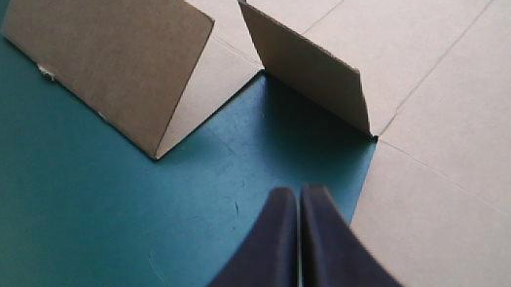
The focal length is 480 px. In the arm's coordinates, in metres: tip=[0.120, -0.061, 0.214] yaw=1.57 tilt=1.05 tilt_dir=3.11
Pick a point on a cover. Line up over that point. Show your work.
Cover: pixel (108, 32)
Spot straight below the gripper: below the image
Offset right in the image ≈ -0.117 m
Offset up in the image ≈ 0.192 m
Image right, in the arm's axes = (cos(yaw), sin(yaw)) = (cos(1.57), sin(1.57)) = (0.001, 1.000)
Image up, in the arm's axes = (-sin(yaw), cos(yaw)) = (-1.000, 0.001)
Move = offset right * image right + offset up * image up = -0.117 * (0.001, 1.000) + 0.192 * (-1.000, 0.001) = (-0.192, -0.117) m
Goal = tip + move = (0.120, -0.061) + (-0.192, -0.117) = (-0.072, -0.178) m
Distance to move = sqrt((-0.192)^2 + (-0.117)^2) = 0.225 m
Lined up already (within 0.02 m)? 0.225 >= 0.02, so no
